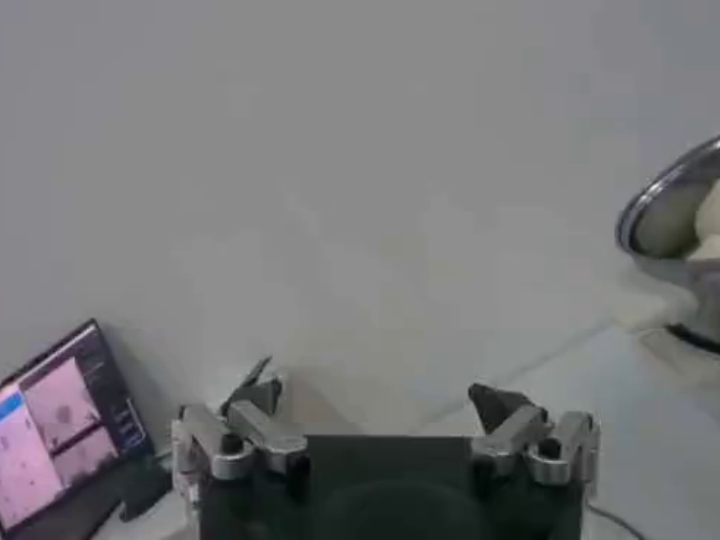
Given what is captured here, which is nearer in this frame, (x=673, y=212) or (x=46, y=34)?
(x=673, y=212)

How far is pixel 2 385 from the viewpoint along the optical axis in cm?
85.9

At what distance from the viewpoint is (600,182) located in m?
0.67

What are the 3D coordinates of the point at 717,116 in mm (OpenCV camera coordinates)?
(459, -197, 623)

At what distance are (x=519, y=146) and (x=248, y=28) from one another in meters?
0.42

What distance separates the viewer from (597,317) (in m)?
0.71

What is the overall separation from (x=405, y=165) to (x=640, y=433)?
1.450 feet

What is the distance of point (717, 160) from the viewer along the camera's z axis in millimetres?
438

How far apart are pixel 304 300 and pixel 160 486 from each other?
330mm

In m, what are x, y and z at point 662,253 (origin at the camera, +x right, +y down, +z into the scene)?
(0.267, -0.015, 0.428)

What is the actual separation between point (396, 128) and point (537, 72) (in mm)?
199

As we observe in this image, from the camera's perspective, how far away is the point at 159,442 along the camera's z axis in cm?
88.8

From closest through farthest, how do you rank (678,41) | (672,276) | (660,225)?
(672,276) < (660,225) < (678,41)

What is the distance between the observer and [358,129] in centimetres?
70.3

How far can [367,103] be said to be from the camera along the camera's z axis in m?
0.69

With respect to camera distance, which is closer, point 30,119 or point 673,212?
point 673,212

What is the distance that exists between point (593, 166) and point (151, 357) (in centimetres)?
77.5

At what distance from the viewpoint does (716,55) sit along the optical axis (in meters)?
0.60

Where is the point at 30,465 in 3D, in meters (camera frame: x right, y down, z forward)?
(-0.587, 0.348, 0.844)

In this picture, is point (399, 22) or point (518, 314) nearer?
point (399, 22)

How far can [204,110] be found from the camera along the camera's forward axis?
0.74 metres

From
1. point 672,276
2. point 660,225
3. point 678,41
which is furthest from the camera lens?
point 678,41

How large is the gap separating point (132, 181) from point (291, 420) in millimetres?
481
